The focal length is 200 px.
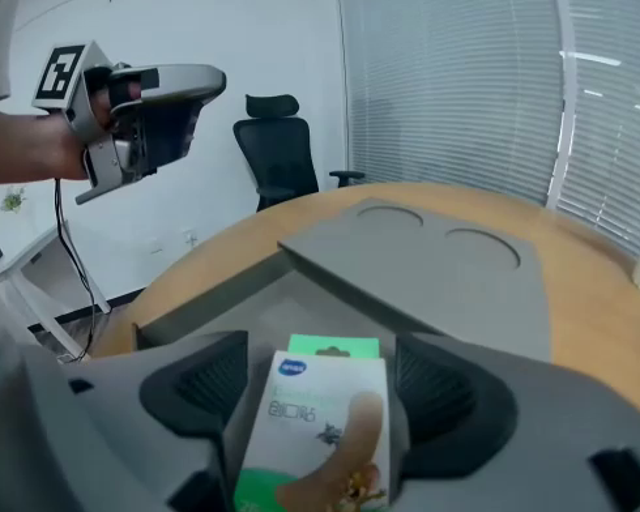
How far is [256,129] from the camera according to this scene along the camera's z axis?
3.163 ft

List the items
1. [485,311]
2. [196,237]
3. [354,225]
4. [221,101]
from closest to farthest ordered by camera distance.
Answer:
1. [485,311]
2. [354,225]
3. [221,101]
4. [196,237]

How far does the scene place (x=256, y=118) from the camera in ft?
3.151

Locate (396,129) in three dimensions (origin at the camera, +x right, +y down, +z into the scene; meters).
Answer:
(0.369, -0.596, 0.797)

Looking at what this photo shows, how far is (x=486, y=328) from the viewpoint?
0.318 ft

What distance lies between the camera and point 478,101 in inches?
17.51

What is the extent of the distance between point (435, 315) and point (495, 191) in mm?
738

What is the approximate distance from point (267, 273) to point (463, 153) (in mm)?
812

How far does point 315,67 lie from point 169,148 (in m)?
1.438

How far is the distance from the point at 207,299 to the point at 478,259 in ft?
0.813

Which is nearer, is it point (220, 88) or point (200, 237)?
point (220, 88)

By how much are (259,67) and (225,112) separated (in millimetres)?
365

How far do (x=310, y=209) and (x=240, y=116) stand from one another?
41.85 inches

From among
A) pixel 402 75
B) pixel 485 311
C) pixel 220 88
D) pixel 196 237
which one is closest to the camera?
pixel 485 311

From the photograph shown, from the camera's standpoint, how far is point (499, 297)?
11.3cm

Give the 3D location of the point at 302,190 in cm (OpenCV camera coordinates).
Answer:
(-11.7, -43.7, 125.6)

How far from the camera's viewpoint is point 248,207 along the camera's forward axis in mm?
1240

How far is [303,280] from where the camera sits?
0.683ft

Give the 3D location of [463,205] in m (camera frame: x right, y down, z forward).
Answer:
(0.320, -0.107, 0.374)

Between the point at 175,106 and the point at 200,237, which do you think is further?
the point at 200,237

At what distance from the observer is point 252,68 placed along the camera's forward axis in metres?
0.854

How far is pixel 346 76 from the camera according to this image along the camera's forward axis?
87.9 cm
